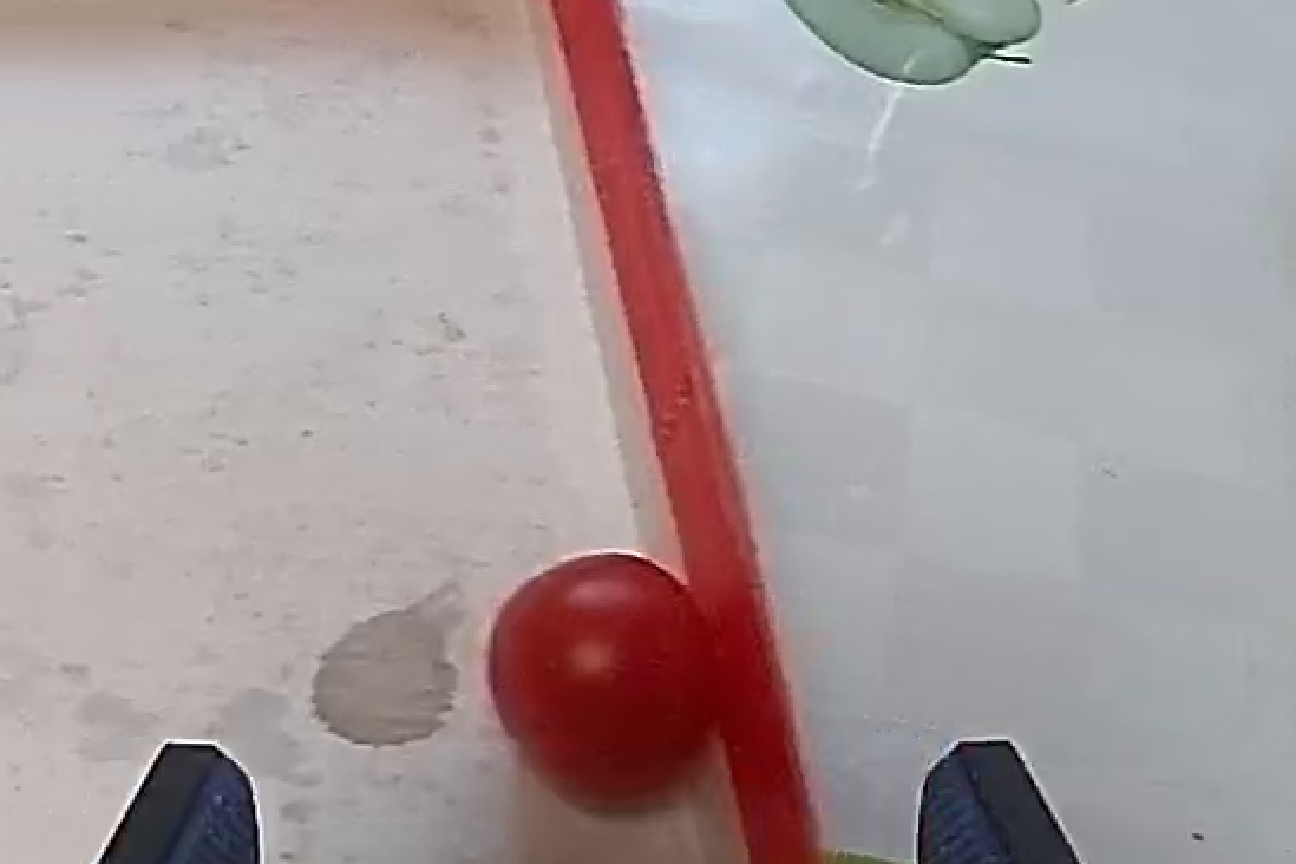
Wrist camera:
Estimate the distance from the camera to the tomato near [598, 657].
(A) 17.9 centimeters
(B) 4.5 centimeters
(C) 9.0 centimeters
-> A
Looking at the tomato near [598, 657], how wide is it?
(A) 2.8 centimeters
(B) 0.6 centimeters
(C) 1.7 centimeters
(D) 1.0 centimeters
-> A
